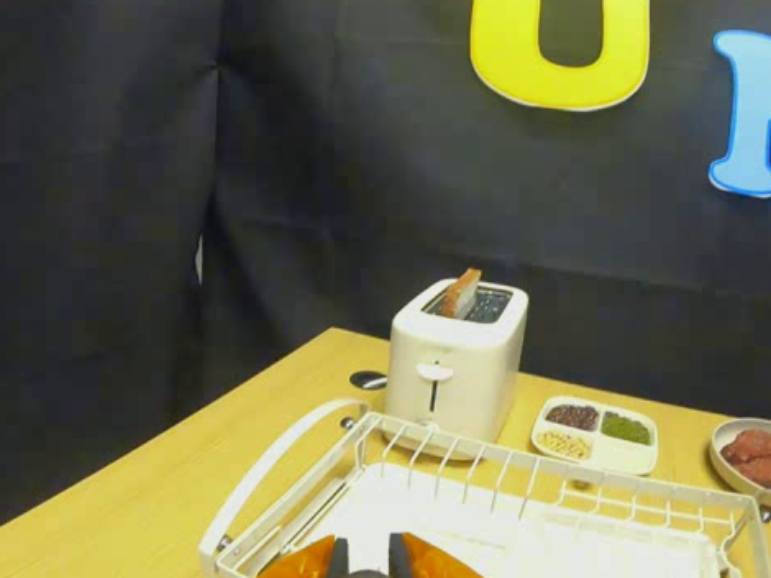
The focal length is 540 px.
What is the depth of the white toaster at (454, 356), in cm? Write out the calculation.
Real size ~ 13.5 cm
Edge pixels: (390, 346), (517, 367)
Size in pixels = sqrt((517 - 390)**2 + (367 - 346)**2) = 129 px
Distance from the camera = focal length * real size / size in pixels = 540 * 13.5 / 129 = 56.5 cm
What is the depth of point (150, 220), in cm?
88.6
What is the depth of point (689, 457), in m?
0.606
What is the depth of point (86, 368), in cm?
84.2
